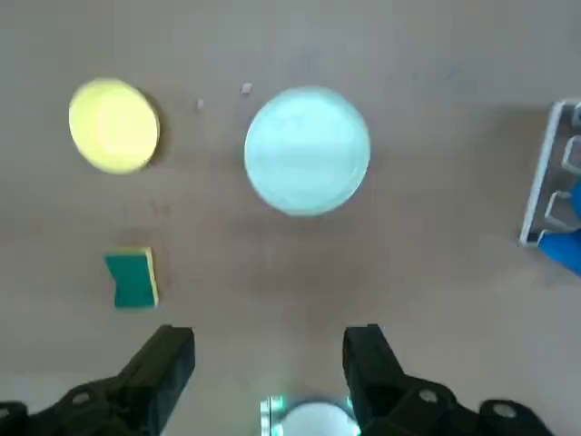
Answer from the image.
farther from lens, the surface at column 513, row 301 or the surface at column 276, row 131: the surface at column 513, row 301
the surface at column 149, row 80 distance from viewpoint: 19.6 in
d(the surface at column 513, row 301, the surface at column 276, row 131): 20.3 in
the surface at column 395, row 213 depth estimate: 22.4 in
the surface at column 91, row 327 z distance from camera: 25.2 in
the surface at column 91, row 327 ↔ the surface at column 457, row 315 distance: 26.4 in
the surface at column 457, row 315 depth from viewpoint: 25.1 in
